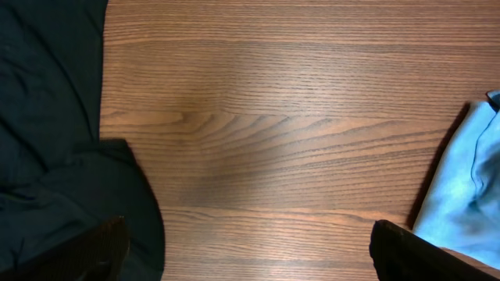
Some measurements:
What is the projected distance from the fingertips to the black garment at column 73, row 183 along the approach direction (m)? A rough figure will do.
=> 0.19m
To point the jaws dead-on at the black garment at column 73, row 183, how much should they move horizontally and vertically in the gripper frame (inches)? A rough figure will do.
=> left 9in; down 4in
